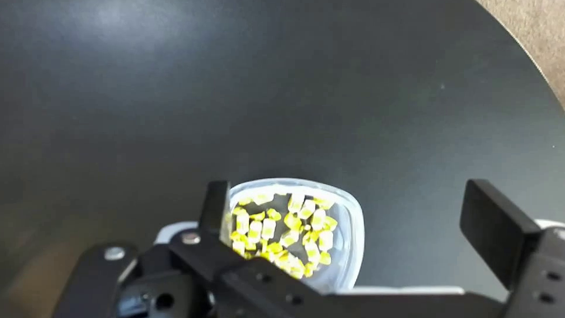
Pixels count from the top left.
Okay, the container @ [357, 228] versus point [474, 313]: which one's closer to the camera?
Point [474, 313]

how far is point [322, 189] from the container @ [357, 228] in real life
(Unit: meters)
0.06 m

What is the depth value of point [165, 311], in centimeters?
11 cm

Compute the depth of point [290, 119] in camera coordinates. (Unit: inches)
20 in

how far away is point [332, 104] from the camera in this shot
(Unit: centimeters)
51 cm

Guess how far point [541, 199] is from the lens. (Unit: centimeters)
56 cm

